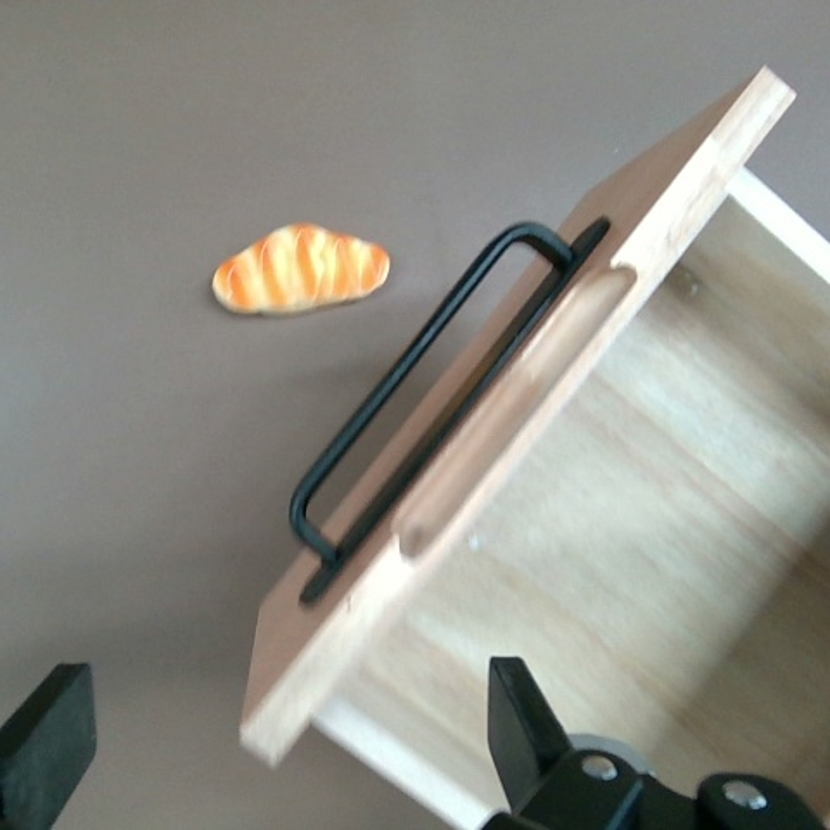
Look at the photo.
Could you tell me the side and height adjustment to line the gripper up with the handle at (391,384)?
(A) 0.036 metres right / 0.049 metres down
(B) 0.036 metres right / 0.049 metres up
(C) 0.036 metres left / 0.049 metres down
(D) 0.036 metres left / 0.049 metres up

B

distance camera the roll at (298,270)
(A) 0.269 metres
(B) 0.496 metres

B

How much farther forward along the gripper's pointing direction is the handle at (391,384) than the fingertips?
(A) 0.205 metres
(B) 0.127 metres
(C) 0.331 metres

B

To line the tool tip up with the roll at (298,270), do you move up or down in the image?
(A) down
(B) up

B

